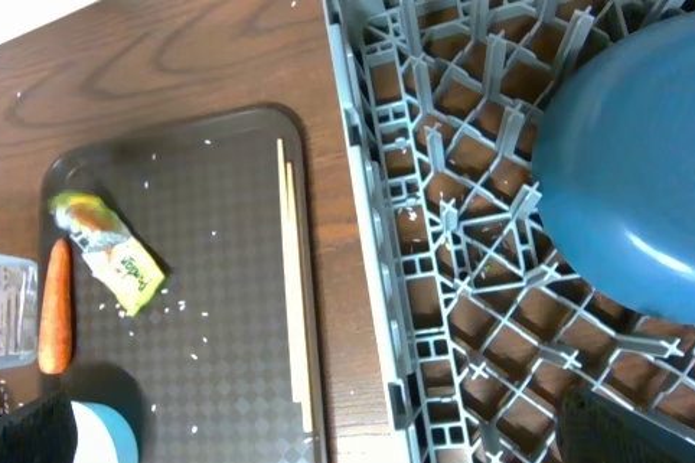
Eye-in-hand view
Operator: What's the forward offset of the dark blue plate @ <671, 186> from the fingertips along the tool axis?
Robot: 0.18 m.
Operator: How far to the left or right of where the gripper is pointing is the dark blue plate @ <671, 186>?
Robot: 0.20 m right.
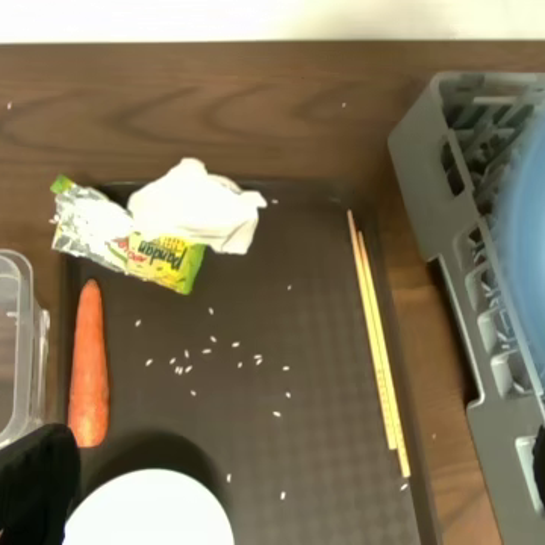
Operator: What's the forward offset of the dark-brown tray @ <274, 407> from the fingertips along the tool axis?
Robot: 0.27 m.
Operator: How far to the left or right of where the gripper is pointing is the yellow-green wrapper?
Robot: 0.16 m left.
